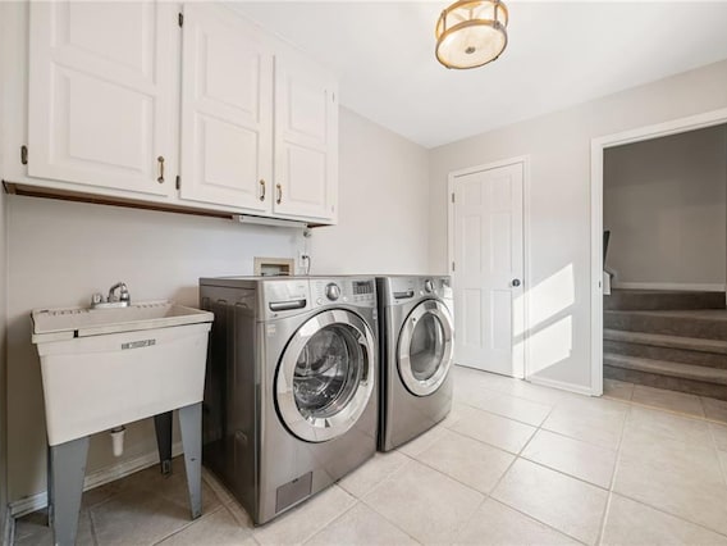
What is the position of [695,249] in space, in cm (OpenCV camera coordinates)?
(419, -30, 362)

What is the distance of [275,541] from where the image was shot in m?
1.18

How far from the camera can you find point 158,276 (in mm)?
1697

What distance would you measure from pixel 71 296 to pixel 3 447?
613 millimetres

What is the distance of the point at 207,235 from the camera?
1886 mm

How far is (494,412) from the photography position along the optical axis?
2.19 metres

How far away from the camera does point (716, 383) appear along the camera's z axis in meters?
2.27

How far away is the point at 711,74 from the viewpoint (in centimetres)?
197

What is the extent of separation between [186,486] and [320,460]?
0.71 m

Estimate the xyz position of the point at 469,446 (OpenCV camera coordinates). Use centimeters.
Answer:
(63, 102, 177)

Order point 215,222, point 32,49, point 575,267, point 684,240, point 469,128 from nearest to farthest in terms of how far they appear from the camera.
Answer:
1. point 32,49
2. point 215,222
3. point 575,267
4. point 469,128
5. point 684,240

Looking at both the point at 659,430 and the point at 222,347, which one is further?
the point at 659,430

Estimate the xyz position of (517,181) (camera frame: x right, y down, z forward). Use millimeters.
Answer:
(1483, -876, 2840)

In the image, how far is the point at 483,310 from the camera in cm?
308

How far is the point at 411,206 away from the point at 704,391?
296 centimetres

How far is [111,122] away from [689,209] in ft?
18.6

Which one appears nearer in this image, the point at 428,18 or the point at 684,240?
the point at 428,18

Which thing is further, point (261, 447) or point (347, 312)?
point (347, 312)

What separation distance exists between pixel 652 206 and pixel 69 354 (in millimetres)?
5760

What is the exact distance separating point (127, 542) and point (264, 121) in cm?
199

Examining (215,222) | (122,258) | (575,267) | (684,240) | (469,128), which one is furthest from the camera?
(684,240)

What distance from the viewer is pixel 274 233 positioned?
220 cm

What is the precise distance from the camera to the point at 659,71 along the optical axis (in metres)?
2.05
